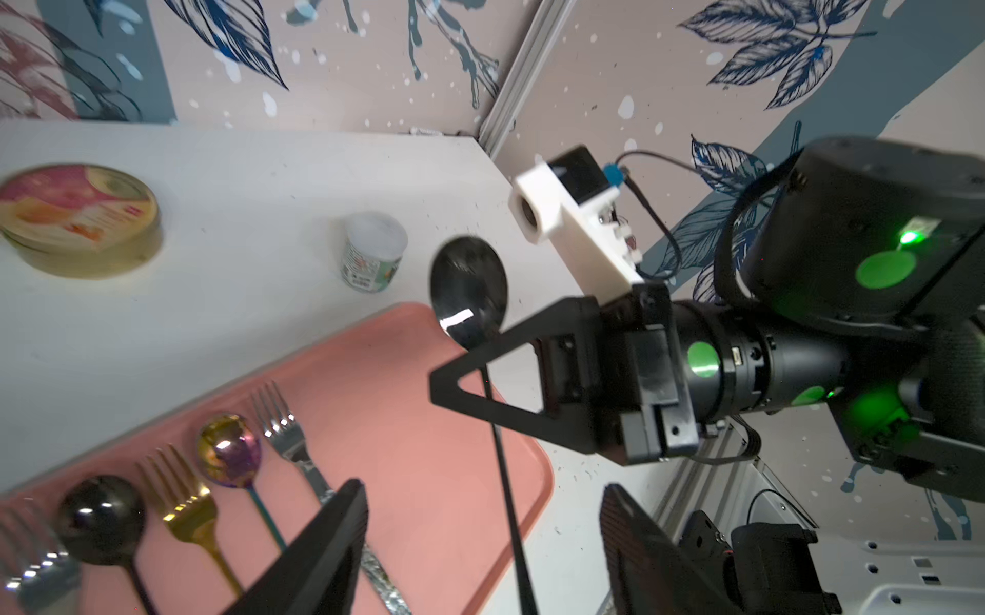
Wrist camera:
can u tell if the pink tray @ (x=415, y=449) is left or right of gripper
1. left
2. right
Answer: 1
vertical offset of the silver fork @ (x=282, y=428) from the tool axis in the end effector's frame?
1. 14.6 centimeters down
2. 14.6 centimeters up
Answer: 1
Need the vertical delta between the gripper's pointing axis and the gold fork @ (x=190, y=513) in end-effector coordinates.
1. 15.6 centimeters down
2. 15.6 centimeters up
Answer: 1
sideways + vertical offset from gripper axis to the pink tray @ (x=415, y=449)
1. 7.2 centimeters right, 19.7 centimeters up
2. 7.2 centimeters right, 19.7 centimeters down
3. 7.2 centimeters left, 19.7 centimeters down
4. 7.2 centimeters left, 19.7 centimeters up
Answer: 3
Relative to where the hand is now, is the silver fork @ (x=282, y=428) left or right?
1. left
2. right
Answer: 1
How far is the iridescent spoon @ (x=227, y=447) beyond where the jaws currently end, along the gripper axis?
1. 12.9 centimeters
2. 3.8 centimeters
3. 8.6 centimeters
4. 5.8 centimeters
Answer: 1
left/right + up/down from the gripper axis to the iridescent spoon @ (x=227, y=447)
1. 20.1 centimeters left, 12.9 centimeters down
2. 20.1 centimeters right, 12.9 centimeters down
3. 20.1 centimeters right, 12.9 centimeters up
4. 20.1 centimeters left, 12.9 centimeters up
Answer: 1
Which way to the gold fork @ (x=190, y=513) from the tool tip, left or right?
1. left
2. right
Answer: 1
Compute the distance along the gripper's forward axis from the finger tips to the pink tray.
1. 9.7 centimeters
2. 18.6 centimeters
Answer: 2
